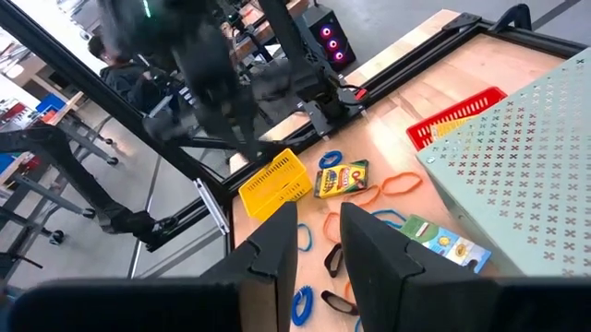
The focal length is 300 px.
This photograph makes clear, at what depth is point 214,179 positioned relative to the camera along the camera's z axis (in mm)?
769

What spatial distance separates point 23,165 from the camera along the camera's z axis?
3560 millimetres

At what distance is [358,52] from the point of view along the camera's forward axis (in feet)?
8.651

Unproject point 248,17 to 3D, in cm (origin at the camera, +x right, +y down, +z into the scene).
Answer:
(-28.0, -90.4, 184.4)

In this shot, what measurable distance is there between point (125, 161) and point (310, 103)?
4.485 meters

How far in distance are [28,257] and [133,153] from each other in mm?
1778

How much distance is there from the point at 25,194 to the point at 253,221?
4346mm

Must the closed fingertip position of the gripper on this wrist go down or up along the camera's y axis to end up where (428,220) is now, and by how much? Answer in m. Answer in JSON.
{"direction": "down", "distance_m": 0.062}

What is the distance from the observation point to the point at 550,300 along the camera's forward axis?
0.112ft

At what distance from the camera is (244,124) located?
342 mm

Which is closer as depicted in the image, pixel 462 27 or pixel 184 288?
pixel 184 288

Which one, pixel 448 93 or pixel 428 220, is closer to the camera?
pixel 428 220

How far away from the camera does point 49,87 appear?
14.177 feet

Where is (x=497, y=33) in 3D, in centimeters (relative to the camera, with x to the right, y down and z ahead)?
(42.2, -27.2, 61.7)

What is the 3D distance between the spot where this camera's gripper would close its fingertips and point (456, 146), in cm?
30.3

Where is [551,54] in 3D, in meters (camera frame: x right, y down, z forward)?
(0.452, -0.192, 0.523)

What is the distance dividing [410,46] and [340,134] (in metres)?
0.309

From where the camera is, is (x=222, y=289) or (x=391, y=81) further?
(x=391, y=81)

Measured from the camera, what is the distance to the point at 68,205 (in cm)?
364.6

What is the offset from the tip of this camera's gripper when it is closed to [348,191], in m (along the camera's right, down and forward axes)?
(0.094, 0.033, 0.468)

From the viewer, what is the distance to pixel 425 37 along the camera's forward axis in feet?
2.514

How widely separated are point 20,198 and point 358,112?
4525 millimetres

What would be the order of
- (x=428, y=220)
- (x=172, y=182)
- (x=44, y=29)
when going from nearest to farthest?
(x=428, y=220) < (x=44, y=29) < (x=172, y=182)

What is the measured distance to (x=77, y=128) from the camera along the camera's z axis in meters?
4.506

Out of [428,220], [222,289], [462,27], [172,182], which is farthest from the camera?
[172,182]

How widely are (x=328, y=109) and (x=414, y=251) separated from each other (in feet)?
2.171

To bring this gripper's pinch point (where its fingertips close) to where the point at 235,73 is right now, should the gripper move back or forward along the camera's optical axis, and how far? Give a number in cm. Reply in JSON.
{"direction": "forward", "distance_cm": 22.6}
